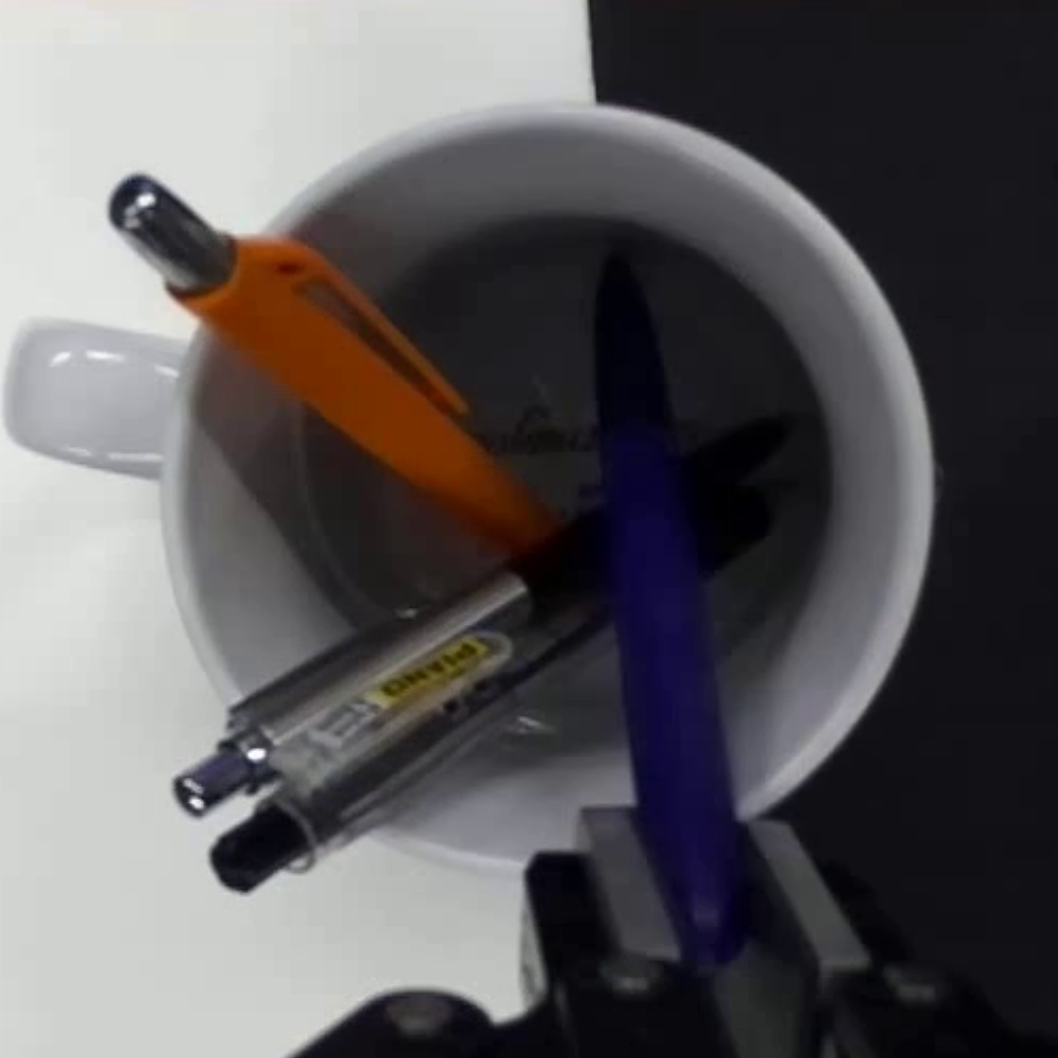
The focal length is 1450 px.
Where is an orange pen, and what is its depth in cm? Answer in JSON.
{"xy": [261, 287], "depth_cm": 15.5}
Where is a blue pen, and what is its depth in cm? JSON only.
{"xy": [656, 588], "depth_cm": 18.3}
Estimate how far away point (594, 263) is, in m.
0.239
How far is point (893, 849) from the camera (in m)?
0.265
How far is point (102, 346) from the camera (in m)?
0.187
